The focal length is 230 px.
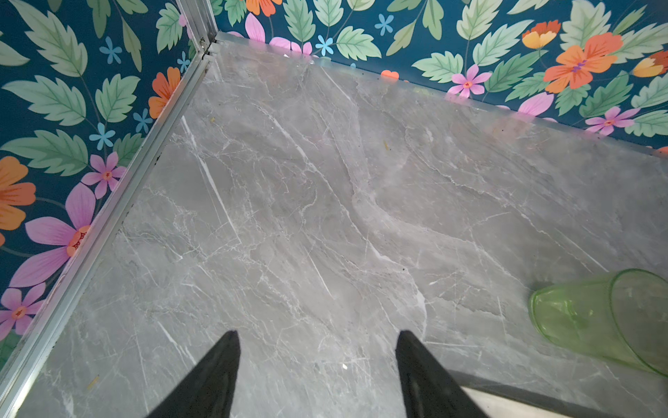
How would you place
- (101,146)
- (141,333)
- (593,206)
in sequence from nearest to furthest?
(141,333) → (101,146) → (593,206)

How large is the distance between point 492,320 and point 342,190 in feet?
0.78

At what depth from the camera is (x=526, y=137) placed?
0.38 meters

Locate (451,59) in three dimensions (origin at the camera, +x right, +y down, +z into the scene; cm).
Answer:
(21.3, -23.0, 38.0)

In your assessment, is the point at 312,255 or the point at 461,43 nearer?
the point at 312,255

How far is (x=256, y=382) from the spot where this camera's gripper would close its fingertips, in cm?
20.1

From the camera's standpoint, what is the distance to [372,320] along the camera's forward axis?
272 millimetres

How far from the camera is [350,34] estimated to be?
0.39 metres

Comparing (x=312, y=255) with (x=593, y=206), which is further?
(x=593, y=206)

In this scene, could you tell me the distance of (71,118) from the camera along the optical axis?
0.919 ft

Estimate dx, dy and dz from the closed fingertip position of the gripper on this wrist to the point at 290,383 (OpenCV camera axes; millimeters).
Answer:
(-31, 118, 152)

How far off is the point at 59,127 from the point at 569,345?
2.000 ft

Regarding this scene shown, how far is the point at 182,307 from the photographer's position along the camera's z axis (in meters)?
0.26

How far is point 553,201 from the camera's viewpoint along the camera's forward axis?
1.133 feet

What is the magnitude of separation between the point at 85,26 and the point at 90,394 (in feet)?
1.23

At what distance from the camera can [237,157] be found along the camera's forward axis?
0.33 metres

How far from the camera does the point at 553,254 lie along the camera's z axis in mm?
317

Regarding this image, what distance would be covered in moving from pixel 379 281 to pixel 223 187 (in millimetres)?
232

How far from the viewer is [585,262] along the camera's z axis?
316 millimetres

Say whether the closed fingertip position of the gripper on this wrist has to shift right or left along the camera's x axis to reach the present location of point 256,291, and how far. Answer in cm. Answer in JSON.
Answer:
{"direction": "left", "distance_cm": 7.4}

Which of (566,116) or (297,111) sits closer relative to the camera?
(297,111)

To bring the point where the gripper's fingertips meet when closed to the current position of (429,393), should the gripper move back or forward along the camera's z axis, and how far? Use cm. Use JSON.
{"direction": "back", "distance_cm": 2.6}

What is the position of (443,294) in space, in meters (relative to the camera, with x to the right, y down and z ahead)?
(0.152, 0.097, 0.288)

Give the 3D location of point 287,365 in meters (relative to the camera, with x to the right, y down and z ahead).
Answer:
(-0.035, 0.154, 0.251)

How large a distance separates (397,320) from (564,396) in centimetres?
19.6

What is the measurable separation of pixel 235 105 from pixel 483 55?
39.3 centimetres

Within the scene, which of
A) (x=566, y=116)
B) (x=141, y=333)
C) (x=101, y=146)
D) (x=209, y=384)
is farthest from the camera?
(x=566, y=116)
